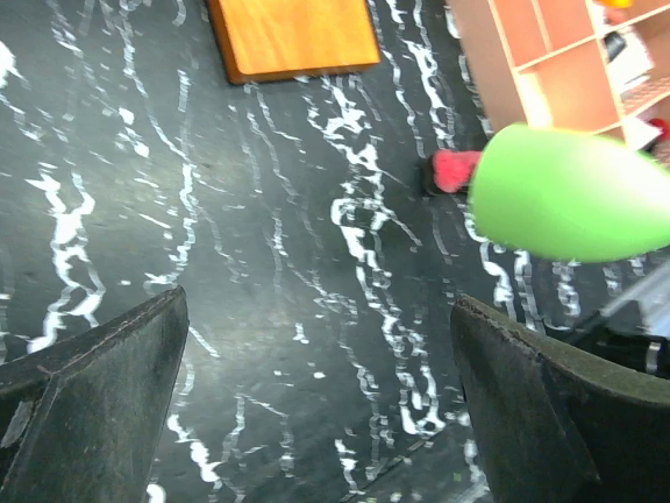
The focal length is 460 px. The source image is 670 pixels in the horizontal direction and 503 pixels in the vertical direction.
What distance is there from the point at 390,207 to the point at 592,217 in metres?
0.164

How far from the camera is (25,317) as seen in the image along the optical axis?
9.43 inches

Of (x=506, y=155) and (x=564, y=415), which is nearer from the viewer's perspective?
(x=564, y=415)

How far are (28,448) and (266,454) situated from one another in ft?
0.872

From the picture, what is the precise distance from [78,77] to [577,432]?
0.295 metres

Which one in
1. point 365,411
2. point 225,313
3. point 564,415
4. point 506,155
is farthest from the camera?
point 365,411

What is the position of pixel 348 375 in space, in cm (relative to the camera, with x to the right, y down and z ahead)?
(1.0, 9.5, 35.0)

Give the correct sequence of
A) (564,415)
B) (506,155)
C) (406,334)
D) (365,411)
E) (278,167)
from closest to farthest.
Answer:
(564,415) → (506,155) → (278,167) → (365,411) → (406,334)

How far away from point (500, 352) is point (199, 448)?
24.2cm

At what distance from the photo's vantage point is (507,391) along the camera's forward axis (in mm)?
103

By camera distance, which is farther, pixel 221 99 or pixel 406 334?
pixel 406 334

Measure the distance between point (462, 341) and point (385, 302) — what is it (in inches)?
9.36

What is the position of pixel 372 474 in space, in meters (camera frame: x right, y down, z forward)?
(0.029, 0.175, 0.358)

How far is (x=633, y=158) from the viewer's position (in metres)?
0.245

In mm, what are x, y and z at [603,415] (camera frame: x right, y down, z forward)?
(40, 24, 68)

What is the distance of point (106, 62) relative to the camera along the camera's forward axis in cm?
26.7

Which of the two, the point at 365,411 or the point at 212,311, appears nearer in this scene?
the point at 212,311

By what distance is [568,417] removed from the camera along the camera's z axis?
0.256 ft

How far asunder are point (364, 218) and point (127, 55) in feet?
0.657

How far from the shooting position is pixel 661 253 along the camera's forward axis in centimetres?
63.3

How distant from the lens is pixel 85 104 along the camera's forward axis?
0.854 feet

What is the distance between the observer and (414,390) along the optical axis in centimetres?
38.4

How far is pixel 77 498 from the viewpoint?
0.082 meters
